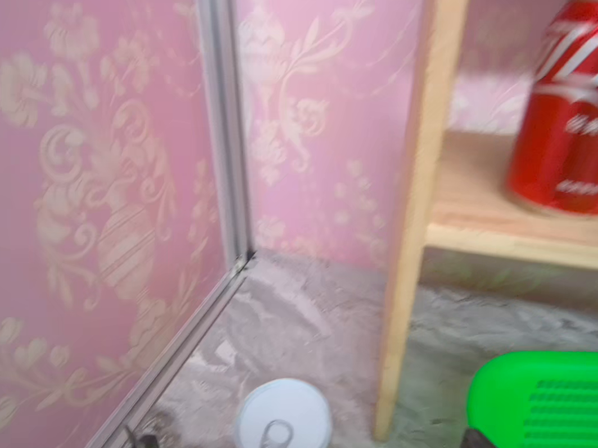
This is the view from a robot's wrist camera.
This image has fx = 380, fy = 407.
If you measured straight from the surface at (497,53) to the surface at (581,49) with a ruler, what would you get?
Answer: 24.2 cm.
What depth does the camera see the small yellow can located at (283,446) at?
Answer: 27.7 cm.
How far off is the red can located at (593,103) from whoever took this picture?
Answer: 19.6 cm.
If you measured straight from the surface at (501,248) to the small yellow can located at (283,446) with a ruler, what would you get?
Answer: 20.1 cm.
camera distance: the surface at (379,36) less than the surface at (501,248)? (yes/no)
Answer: No.
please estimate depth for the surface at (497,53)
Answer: 40.8 cm.
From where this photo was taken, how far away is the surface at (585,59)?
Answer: 19.3 cm.
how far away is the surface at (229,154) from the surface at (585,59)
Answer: 43.3 cm.
